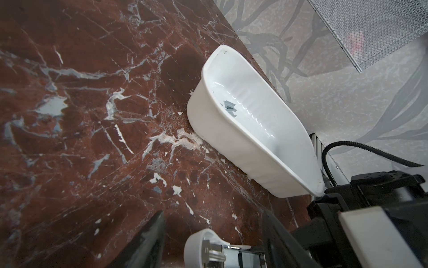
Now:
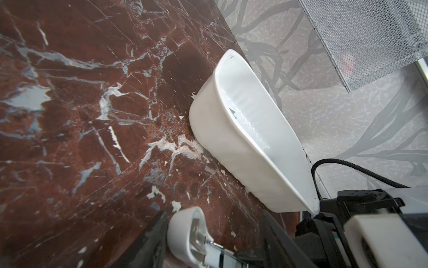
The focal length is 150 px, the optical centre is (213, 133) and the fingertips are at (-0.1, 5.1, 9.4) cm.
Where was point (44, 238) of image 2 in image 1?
[69, 210]
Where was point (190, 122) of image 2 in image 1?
[188, 117]
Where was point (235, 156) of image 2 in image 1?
[234, 148]
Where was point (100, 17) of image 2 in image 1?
[103, 34]
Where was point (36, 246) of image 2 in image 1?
[63, 215]
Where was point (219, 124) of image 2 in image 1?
[214, 118]
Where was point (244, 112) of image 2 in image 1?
[245, 103]
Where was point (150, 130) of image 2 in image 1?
[150, 126]
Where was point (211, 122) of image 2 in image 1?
[205, 115]
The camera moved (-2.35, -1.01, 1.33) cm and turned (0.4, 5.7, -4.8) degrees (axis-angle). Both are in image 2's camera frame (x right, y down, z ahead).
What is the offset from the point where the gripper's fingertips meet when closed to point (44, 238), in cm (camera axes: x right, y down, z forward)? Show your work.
Match in image 1: (69, 210)
Lens distortion: small
With the camera's turn undone = (69, 210) rotated by (-0.4, -5.7, 4.8) degrees = (30, 206)
Shift in y = 206 - 238 = -32 px
Pixels from centre = 206 - 133 = 73 px
Depth = (focal length · move down - pixels from centre · move ahead) / shift = (150 · (-1.01) - 73 · 1.33) / (-32) = (-151.5 - 97.09) / (-32) = -248.59 / (-32) = 7.8 cm
Right of the camera ≈ -8.8 cm
Down from the camera ≈ 5.1 cm
Offset = (right, down, depth) - fingertips = (-8.8, 5.1, 7.8) - (-0.1, 5.1, 9.4) = (-8.7, 0.0, -1.6) cm
Is that point where the fingertips would close? no
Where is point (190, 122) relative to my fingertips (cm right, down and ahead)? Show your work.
Match in image 1: (188, 117)
Lens distortion: small
With the camera's turn undone = (188, 117) rotated by (-0.4, -5.7, 4.8) degrees = (174, 115)
Shift in x = 174 - 190 = -16 px
Pixels from centre = 174 - 213 = -39 px
Depth = (focal length · move right - pixels from centre · move ahead) / shift = (150 · (-2.35) - (-39) · 1.33) / (-16) = (-352.5 - (-51.87)) / (-16) = -300.63 / (-16) = 18.8 cm
Right of the camera ≈ -2.9 cm
Down from the camera ≈ -1.2 cm
Offset = (right, down, depth) - fingertips = (-2.9, -1.2, 18.8) - (-0.1, 5.1, 9.4) = (-2.8, -6.3, 9.4) cm
Is that point where the fingertips would close? no
